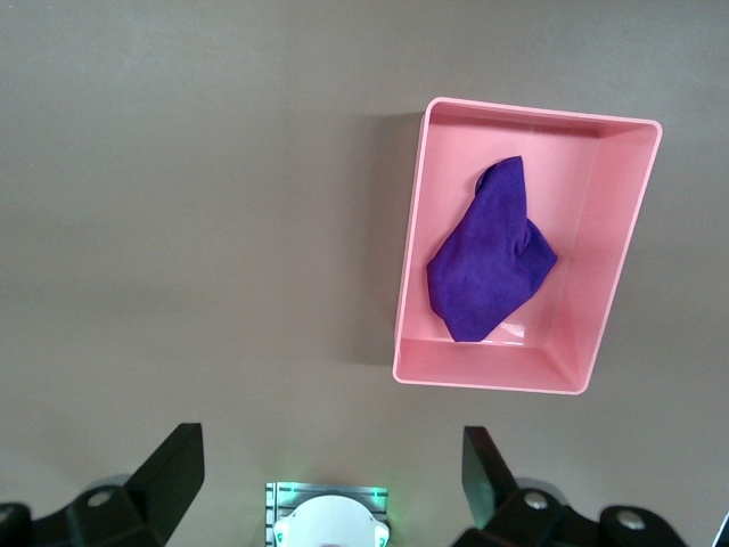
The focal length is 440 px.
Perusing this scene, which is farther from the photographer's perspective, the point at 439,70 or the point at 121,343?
the point at 121,343

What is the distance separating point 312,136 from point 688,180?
0.48 metres

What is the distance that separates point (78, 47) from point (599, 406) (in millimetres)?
836

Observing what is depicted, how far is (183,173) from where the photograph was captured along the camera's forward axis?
0.54 metres

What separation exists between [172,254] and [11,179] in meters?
0.21

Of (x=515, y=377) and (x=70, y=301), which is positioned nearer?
(x=515, y=377)

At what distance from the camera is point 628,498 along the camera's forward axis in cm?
72.4

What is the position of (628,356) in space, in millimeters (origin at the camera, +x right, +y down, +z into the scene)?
(380, 118, 637)

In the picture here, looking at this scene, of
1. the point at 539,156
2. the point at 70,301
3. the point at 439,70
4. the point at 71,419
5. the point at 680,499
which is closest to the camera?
the point at 439,70

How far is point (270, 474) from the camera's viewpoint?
0.69 m

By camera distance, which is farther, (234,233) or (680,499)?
(680,499)

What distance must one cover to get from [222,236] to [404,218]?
0.772 feet

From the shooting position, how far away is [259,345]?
620 millimetres

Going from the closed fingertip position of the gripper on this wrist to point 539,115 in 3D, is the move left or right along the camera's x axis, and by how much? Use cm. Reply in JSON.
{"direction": "right", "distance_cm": 18.9}

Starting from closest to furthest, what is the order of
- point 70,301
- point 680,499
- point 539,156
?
point 539,156, point 70,301, point 680,499

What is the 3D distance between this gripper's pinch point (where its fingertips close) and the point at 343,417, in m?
0.52

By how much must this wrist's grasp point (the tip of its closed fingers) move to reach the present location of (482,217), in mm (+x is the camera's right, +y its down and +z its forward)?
(153, -132, 381)

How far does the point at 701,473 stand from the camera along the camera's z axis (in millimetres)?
709

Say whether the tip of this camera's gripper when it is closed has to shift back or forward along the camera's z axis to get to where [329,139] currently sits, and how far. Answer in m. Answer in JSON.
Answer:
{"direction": "forward", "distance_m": 0.368}

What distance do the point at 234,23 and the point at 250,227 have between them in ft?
0.76

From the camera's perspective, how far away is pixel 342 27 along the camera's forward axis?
0.49 m

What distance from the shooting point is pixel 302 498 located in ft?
2.33

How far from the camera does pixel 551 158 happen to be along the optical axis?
21.48 inches

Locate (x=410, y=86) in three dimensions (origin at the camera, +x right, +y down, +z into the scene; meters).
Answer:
(0.051, -0.222, 0.515)

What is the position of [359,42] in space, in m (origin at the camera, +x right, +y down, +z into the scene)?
(-0.009, -0.264, 0.498)

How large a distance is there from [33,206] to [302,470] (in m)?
0.53

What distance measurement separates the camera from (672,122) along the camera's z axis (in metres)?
0.53
